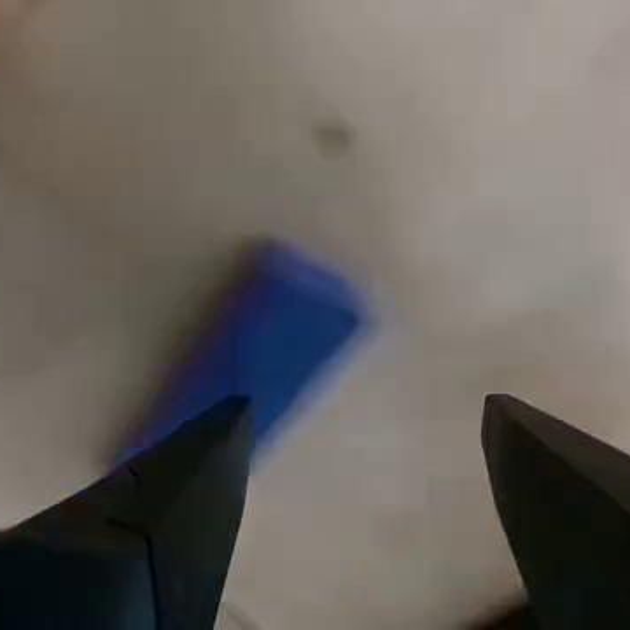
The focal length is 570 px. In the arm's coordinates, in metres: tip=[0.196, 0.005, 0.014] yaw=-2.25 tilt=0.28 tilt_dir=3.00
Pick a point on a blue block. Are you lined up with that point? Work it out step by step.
Blue block: pixel (251, 350)
Going straight down, the gripper lands at: (348, 345)
Offset right in the picture ≈ -0.021 m
Offset up in the picture ≈ 0.001 m
Picture right, in the arm's axes = (cos(yaw), sin(yaw)) = (cos(-2.25), sin(-2.25)) = (-0.628, -0.778)
Picture up, in the arm's axes = (-sin(yaw), cos(yaw)) = (0.778, -0.628)
Move = offset right · picture right + offset up · picture up = -0.021 · (-0.628, -0.778) + 0.001 · (0.778, -0.628) = (0.014, 0.016) m
Goal = tip + move = (0.196, 0.005) + (0.014, 0.016) = (0.210, 0.021) m
Length of the move = √(0.014² + 0.016²) = 0.021 m
Lined up (within 0.02 m)? 0.021 ≥ 0.02, so no
